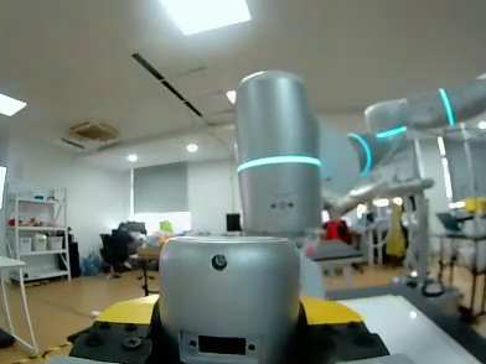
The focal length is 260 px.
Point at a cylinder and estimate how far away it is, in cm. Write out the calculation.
Pixel: (275, 124)
Endpoints: (239, 154), (317, 152)
Apparent span = sqrt((317 - 239)**2 + (154 - 152)**2) = 78 px
Physical span ~ 8.8 cm
Depth = focal length * physical span / apparent span = 260 * 8.8 / 78 = 29.3 cm
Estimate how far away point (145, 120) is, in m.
3.839
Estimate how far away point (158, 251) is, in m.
2.198
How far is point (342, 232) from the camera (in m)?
3.992
